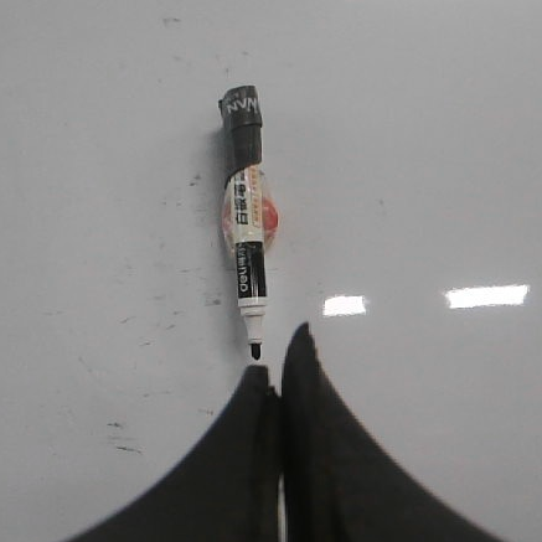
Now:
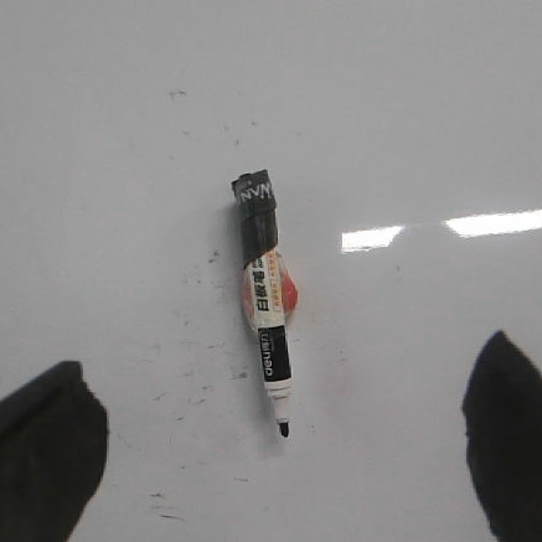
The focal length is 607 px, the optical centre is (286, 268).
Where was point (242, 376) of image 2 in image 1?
[216, 303]
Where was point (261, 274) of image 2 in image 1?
[242, 187]
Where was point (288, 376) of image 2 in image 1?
[263, 295]
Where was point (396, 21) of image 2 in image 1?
out of view
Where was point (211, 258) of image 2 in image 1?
[192, 182]
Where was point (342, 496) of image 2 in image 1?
hidden
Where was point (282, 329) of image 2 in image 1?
[260, 245]
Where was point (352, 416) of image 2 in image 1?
[329, 349]
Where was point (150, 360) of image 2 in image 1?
[120, 281]
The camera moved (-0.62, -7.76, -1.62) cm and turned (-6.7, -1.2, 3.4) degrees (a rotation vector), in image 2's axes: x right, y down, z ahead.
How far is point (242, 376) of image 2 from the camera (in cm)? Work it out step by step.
Same point in image 1: (216, 303)
Lens distortion: small
Without the rotation = (216, 303) rotated by (6.7, 1.2, -3.4) degrees = (229, 236)
Shift in y = 236 - 376 = -140 px
Pixels from centre = 236 - 268 = -32 px
Depth = (focal length * move down - pixels from centre * move ahead) / shift = (607 * (-7.76) - (-32) * (-1.62)) / (-140) = (-4710.32 - 51.84) / (-140) = -4762.16 / (-140) = 34.0 cm
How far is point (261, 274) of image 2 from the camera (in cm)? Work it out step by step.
Same point in image 1: (242, 187)
Lens distortion: small
Without the rotation = (242, 187) rotated by (6.7, 1.2, -3.4) degrees = (247, 116)
Shift in y = 116 - 274 = -158 px
Pixels from centre = 116 - 268 = -152 px
Depth = (focal length * move down - pixels from centre * move ahead) / shift = (607 * (-7.76) - (-152) * (-1.62)) / (-158) = (-4710.32 - 246.24) / (-158) = -4956.56 / (-158) = 31.4 cm
